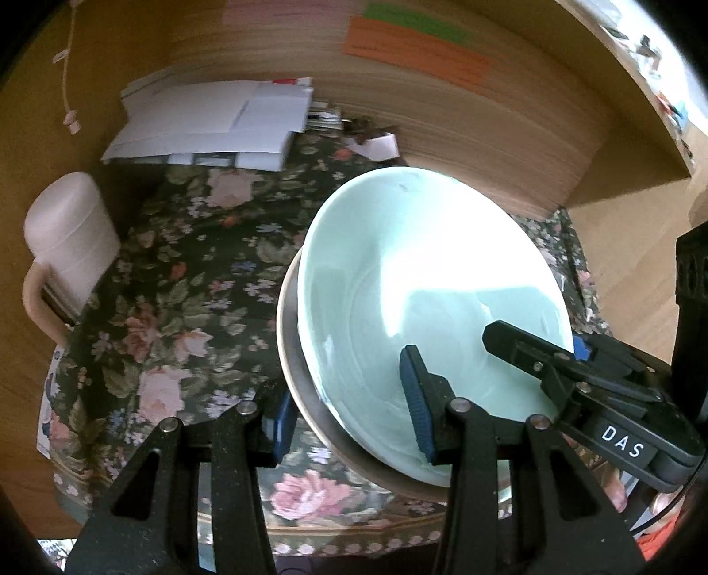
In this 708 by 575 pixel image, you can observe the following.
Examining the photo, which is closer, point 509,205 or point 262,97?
point 262,97

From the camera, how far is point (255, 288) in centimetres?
25.1

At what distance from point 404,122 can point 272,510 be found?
484 mm

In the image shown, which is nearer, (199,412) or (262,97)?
(199,412)

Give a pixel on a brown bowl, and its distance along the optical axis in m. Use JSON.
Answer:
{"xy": [287, 345], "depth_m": 0.087}

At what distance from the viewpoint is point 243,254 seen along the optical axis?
271mm

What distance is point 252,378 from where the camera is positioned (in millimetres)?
196

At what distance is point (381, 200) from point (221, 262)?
7.99 inches

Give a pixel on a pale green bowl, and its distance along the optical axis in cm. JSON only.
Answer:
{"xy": [425, 287], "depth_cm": 14.7}

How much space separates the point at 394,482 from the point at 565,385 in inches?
3.07

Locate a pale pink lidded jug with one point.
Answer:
(66, 239)

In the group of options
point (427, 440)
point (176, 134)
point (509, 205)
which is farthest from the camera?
point (509, 205)

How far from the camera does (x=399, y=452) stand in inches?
2.87

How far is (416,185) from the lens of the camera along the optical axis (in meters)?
0.13

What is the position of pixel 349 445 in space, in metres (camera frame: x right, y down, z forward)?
(-0.001, 0.051, 0.076)

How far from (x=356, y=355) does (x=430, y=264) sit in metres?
0.07

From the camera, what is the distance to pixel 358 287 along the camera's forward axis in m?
0.13

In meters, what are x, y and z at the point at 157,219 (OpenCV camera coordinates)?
(-0.228, -0.076, 0.248)

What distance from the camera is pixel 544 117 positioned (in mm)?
310

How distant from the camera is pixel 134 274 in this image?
0.20 meters
